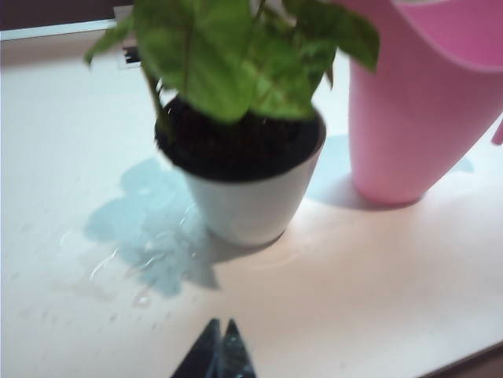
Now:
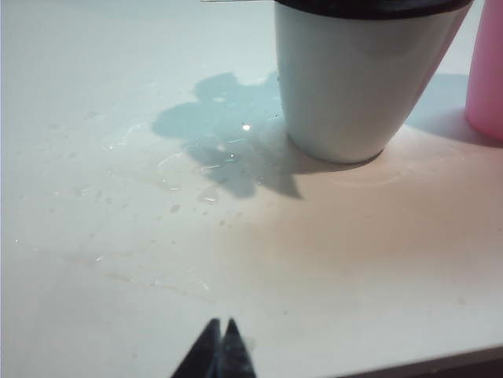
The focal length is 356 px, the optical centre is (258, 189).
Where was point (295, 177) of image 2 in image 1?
[215, 267]
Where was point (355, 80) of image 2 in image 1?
[246, 207]
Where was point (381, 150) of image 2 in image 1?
[283, 230]
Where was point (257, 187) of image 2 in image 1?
[183, 284]
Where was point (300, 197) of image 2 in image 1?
[219, 288]
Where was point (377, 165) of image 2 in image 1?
[281, 244]
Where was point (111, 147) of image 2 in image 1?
[48, 260]
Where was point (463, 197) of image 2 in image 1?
[347, 266]
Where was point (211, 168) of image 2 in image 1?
[141, 270]
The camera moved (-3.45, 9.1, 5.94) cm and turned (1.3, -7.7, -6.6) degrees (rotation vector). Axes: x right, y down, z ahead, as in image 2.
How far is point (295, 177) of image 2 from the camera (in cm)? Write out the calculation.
Match in image 1: (215, 267)
Lens distortion: small
Without the rotation = (215, 267) rotated by (-1.3, 7.7, 6.6) degrees = (254, 272)
Parallax in y = 272 - 177 = 95 px
Pixels from centre = 272 - 189 = 83 px
Depth = (focal length * move down - pixels from centre * move ahead) / parallax = (356 * 9.1 - 83 * 5.94) / 95 = (3239.6 - 493.02) / 95 = 2746.58 / 95 = 28.9 cm
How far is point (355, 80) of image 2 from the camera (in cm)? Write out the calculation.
Match in image 1: (246, 207)
Lens distortion: small
Without the rotation = (246, 207) rotated by (-1.3, 7.7, 6.6) degrees = (291, 216)
Parallax in y = 216 - 80 = 136 px
Pixels from centre = 216 - 189 = 27 px
Depth = (focal length * move down - pixels from centre * move ahead) / parallax = (356 * 9.1 - 27 * 5.94) / 136 = (3239.6 - 160.38) / 136 = 3079.22 / 136 = 22.6 cm
